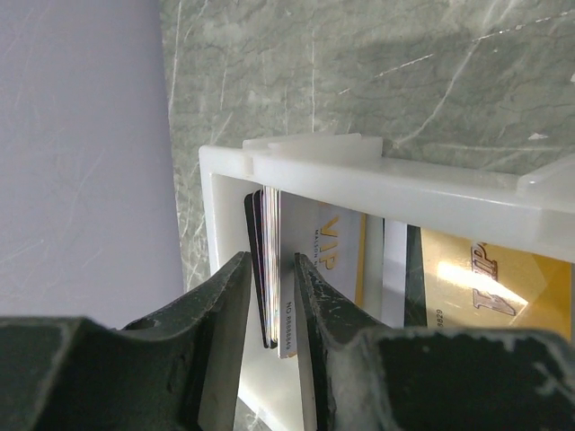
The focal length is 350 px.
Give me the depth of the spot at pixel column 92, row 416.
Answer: Roughly 0.038 m
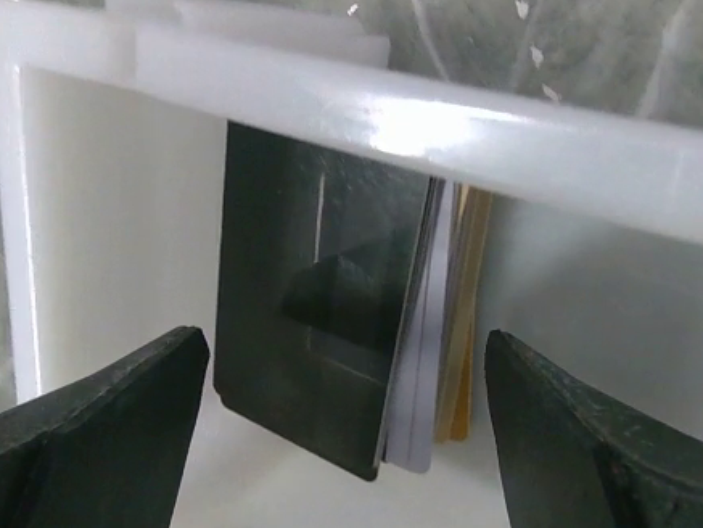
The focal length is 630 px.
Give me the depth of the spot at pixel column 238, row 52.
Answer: Roughly 0.085 m
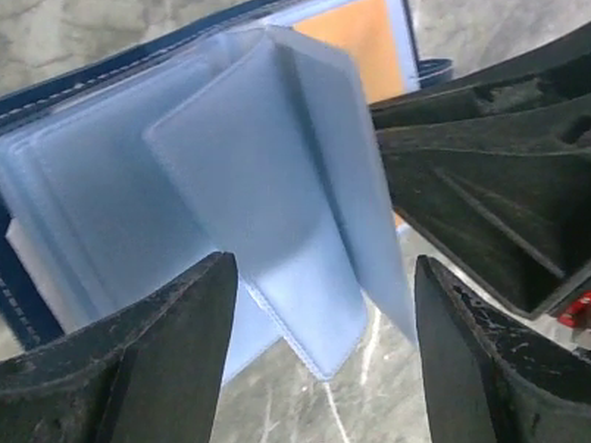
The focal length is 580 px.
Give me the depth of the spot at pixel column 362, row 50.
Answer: Roughly 0.185 m
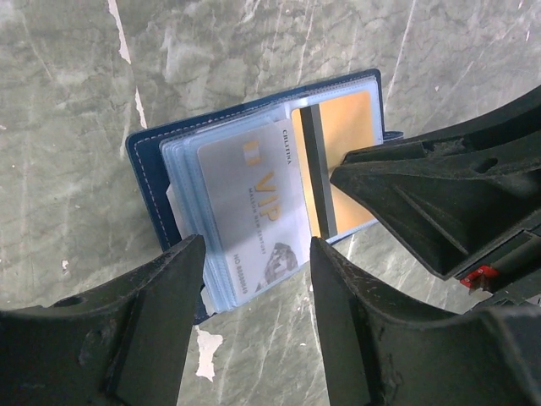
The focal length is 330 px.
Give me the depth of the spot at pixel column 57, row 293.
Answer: Roughly 0.147 m
